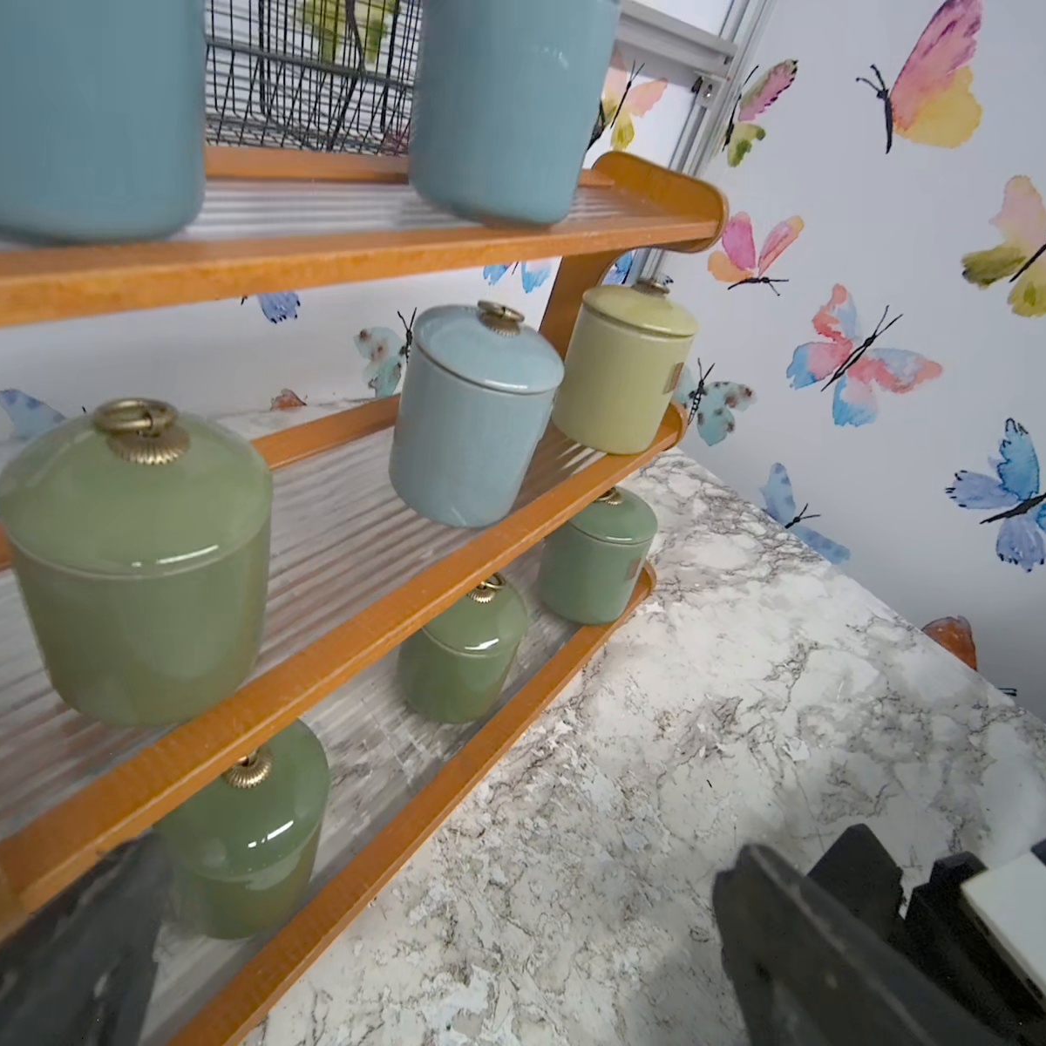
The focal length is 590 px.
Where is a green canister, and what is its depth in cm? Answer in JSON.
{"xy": [136, 499], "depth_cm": 16.3}
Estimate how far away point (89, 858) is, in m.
0.170
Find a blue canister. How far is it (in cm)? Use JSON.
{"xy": [485, 372], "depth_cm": 27.2}
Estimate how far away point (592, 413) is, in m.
0.399
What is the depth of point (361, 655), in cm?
24.2
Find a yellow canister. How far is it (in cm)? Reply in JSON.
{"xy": [630, 346], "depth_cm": 37.2}
